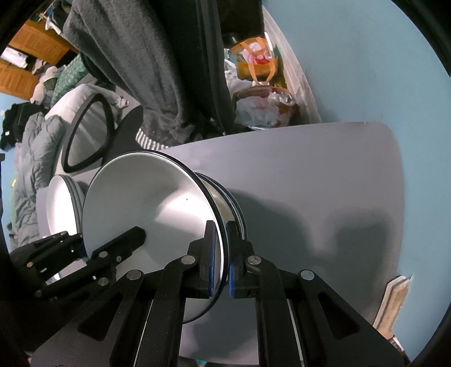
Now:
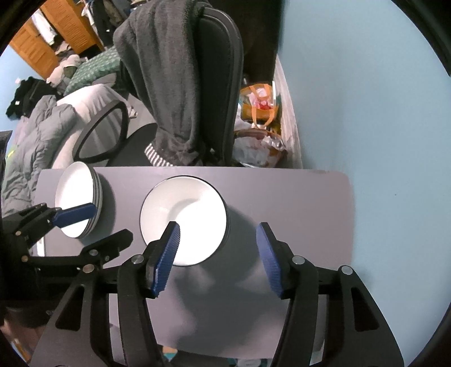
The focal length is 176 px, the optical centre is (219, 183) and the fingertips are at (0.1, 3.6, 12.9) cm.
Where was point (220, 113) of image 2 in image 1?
[201, 72]
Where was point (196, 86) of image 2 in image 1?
[163, 42]
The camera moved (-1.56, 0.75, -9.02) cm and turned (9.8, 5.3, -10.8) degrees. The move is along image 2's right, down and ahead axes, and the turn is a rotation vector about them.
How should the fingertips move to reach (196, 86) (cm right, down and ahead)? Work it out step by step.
Match in image 1: (163, 42)
Lens distortion: too large to triangulate
Estimated depth ≈ 28.5 cm
Right of the camera ≈ -4.1 cm
Down from the camera ≈ -17.7 cm
Offset = (right, down, depth) - fingertips = (-4.1, -17.7, 28.5) - (0.1, 3.6, 12.9) = (-4.2, -21.3, 15.6) cm
Between the fingers? no
